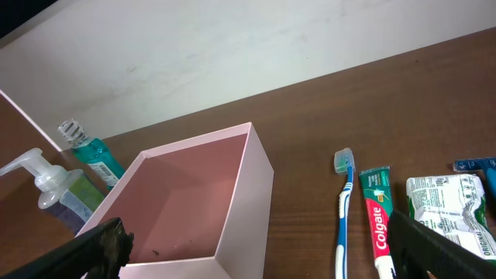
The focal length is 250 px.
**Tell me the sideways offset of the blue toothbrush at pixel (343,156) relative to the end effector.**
12.7 cm to the right

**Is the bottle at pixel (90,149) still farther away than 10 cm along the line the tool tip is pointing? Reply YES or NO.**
YES

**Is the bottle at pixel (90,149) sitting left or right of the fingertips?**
Left

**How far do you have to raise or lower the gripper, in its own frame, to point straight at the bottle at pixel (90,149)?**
12.0 cm down

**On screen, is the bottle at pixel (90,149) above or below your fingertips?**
Above

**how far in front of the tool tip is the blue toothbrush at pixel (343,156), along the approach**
22.1 cm

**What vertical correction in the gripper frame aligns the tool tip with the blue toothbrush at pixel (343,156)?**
8.7 cm down

